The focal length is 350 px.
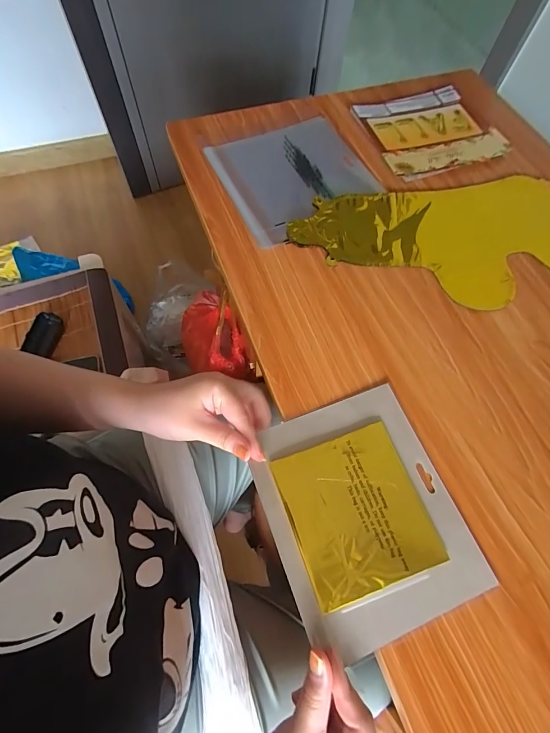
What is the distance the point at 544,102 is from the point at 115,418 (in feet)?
3.356

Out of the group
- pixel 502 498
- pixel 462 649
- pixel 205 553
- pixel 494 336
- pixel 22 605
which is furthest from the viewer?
pixel 205 553

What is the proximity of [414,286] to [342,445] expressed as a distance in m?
0.216

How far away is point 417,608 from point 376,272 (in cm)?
33.9

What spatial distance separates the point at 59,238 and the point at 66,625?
1.863 meters

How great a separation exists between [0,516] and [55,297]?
675 mm

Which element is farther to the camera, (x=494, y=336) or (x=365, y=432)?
(x=494, y=336)

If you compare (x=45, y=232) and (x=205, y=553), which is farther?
(x=45, y=232)

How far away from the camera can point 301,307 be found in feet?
1.332

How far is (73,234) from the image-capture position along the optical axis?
165.4 cm

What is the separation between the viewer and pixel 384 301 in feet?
1.340

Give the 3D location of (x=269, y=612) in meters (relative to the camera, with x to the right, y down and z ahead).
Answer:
(-0.008, 0.347, 0.491)

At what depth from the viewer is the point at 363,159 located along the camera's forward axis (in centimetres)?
50.0

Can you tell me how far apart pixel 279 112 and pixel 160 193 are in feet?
3.883

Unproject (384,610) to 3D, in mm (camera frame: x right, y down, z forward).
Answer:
(88, 196, 280)

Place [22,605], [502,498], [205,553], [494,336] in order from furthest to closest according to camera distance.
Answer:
[205,553], [494,336], [502,498], [22,605]

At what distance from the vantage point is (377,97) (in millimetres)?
562

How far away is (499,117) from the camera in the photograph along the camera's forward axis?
56.1 cm

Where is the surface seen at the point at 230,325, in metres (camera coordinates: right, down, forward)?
(-0.081, -0.074, 0.635)

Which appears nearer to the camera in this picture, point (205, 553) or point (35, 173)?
point (205, 553)

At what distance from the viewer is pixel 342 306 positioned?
407 mm

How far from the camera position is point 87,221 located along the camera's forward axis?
1634 millimetres

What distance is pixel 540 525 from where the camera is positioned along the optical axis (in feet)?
1.029
